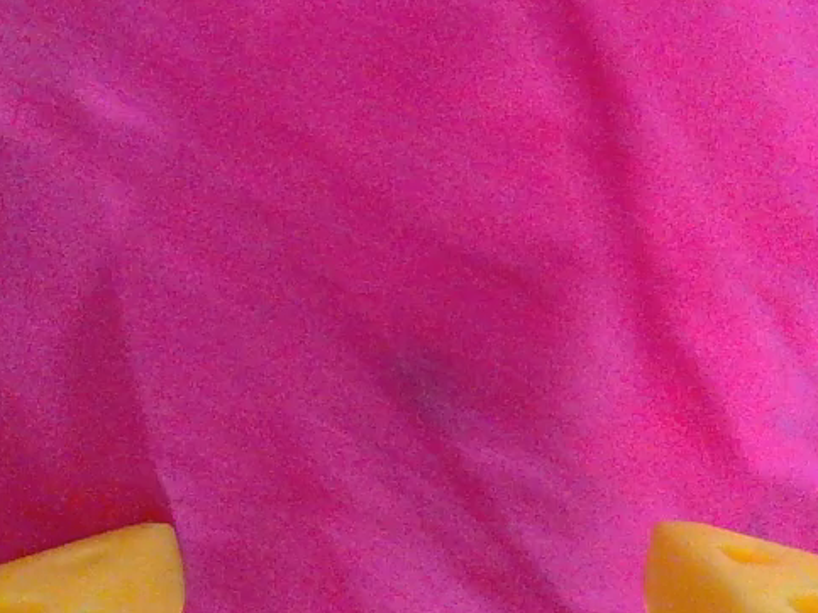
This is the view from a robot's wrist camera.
The gripper-frame vertical offset from the gripper line to the fabric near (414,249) comes out to 36 mm up.
Along the camera's viewing axis, the fabric is 101 mm out.
